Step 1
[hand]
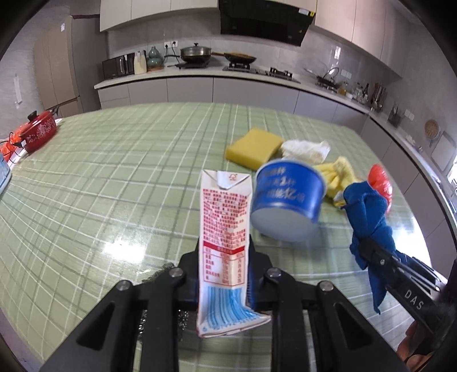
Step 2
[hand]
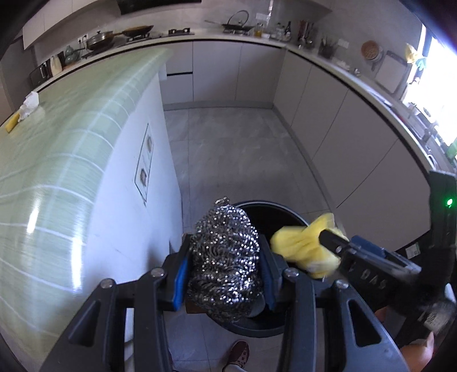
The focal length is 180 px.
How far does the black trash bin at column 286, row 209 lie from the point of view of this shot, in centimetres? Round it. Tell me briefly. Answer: Maybe 32 centimeters.
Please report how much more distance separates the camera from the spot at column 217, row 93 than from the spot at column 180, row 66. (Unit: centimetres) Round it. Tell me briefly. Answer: About 31 centimeters.
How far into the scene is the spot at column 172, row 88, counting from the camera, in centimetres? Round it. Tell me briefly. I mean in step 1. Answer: It's about 133 centimeters away.
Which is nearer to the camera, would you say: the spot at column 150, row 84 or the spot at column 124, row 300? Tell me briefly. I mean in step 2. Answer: The closer one is the spot at column 124, row 300.
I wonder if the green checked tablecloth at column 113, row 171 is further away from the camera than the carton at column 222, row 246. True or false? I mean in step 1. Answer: True.
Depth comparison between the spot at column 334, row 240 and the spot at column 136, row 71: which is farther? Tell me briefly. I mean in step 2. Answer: The spot at column 136, row 71 is further away.
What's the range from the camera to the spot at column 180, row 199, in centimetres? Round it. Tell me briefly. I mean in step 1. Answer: Its depth is about 22 centimeters.
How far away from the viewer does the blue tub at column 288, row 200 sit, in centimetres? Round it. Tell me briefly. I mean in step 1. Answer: Close to 14 centimeters.
